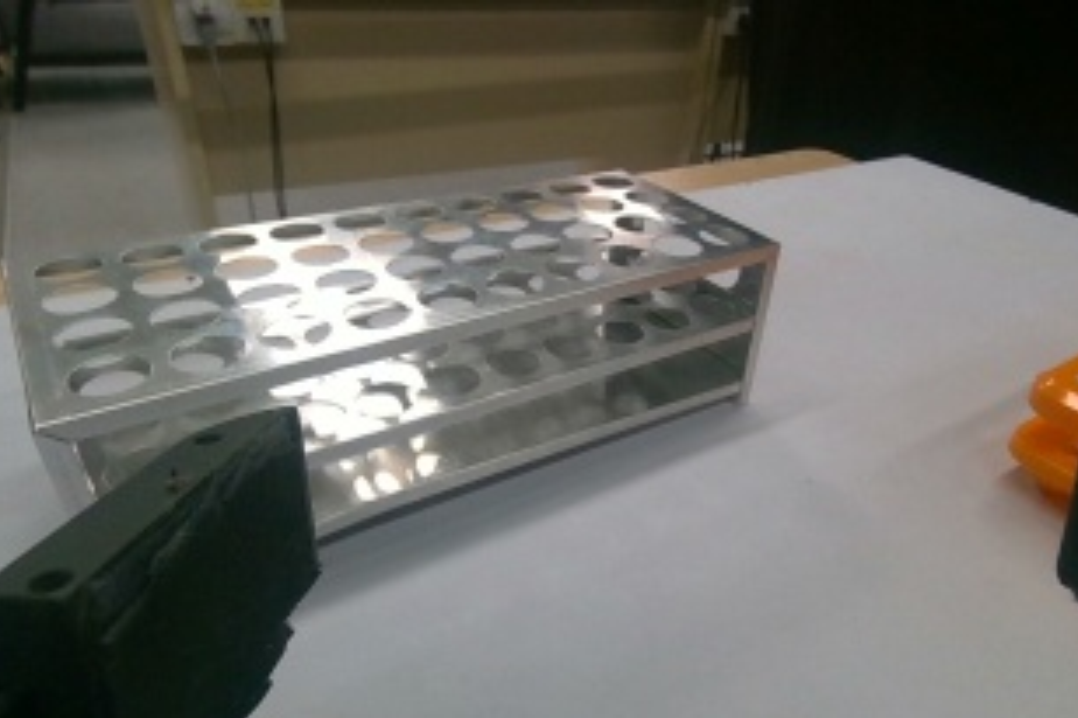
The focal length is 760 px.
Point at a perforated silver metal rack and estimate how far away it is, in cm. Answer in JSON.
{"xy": [474, 330], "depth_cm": 23.0}
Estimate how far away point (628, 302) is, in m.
0.285
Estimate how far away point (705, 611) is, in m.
0.236
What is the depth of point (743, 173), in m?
0.676
